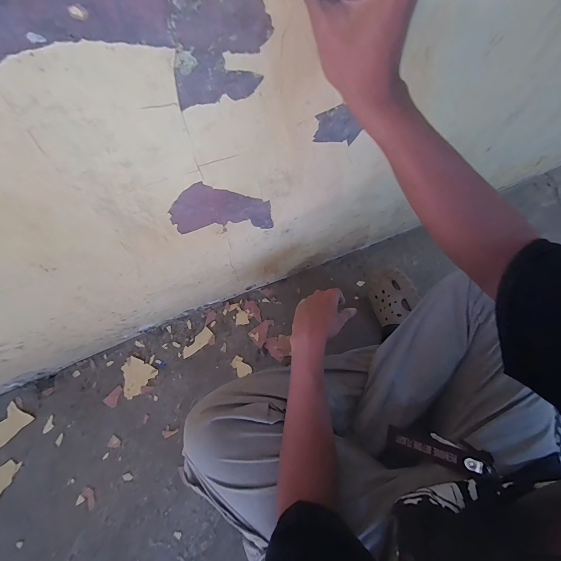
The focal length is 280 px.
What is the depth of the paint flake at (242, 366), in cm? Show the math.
Edges: (235, 356), (246, 375)
Real size ≈ 5.3 cm
Size in pixels = √((246 - 235)² + (375 - 356)²) = 22 px
Depth = focal length · real size / size in pixels = 280 · 5.3 / 22 = 67.5 cm
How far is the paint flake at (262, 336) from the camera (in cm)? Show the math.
Edges: (251, 339), (272, 321)
Real size ≈ 6.9 cm
Size in pixels = √((272 - 251)² + (339 - 321)²) = 28 px
Depth = focal length · real size / size in pixels = 280 · 6.9 / 28 = 69.0 cm
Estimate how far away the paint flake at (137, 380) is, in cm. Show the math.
Edges: (153, 366), (125, 397)
Real size ≈ 9.9 cm
Size in pixels = √((153 - 125)² + (397 - 366)²) = 42 px
Depth = focal length · real size / size in pixels = 280 · 9.9 / 42 = 66.0 cm
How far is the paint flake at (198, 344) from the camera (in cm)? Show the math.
Edges: (211, 330), (184, 358)
Real size ≈ 9.5 cm
Size in pixels = √((211 - 184)² + (358 - 330)²) = 39 px
Depth = focal length · real size / size in pixels = 280 · 9.5 / 39 = 68.2 cm
